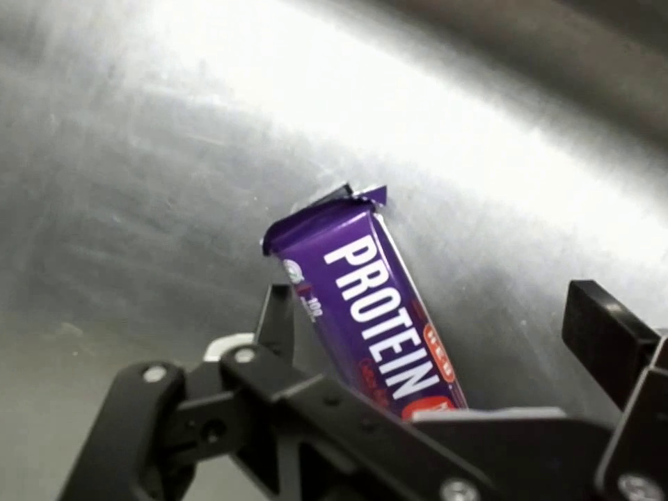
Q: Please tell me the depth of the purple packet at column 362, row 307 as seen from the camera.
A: 17.1 cm.
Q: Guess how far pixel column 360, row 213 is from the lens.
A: 16.8 cm.
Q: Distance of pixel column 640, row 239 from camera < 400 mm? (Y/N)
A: Y.
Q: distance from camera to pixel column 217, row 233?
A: 18.7 cm.
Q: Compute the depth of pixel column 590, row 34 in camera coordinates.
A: 17.5 cm.
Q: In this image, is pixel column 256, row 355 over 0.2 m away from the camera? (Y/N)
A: N.
